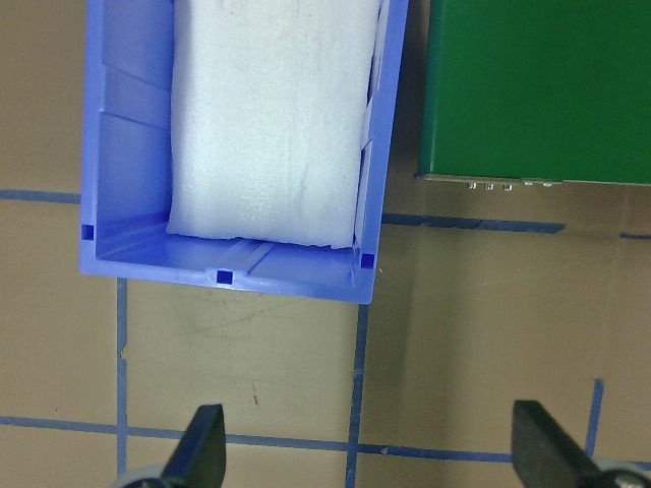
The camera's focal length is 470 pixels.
pixel x=287, y=298 depth value (centimeters): 46.2
pixel x=226, y=367 depth value (centimeters): 47.5
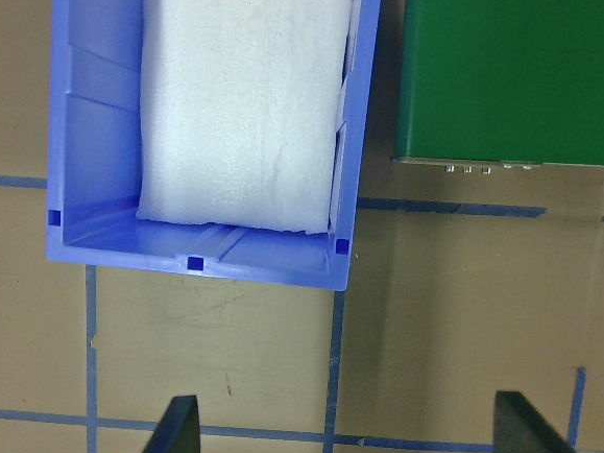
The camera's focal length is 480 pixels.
pixel x=334, y=374 depth value (centimeters): 47.2
pixel x=434, y=420 depth value (centimeters): 47.6
